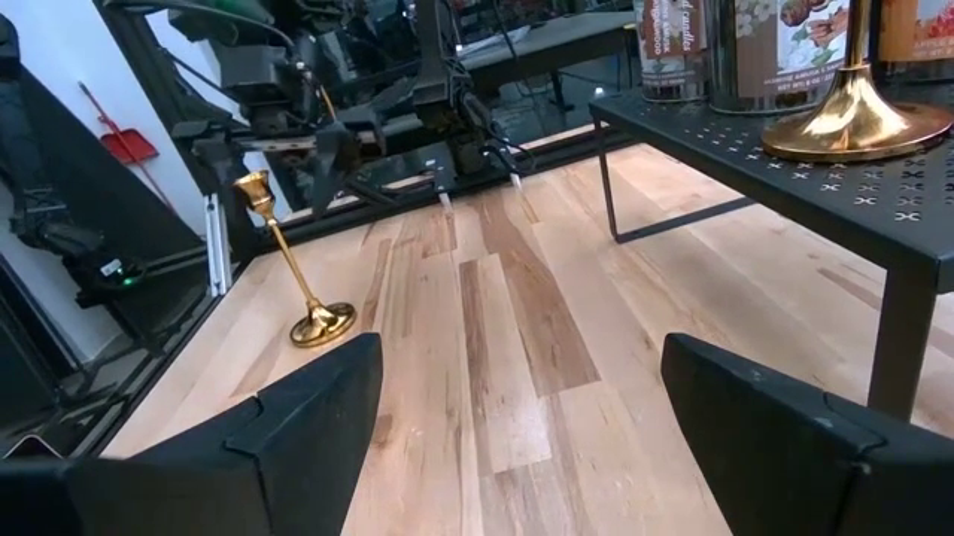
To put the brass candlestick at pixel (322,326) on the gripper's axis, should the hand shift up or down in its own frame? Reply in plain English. For pointing at the brass candlestick at pixel (322,326), the required vertical shift in the tool frame is down.
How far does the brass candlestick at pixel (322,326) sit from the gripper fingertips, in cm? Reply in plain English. The gap between the jaw tips and the brass candlestick at pixel (322,326) is about 39.6 centimetres.
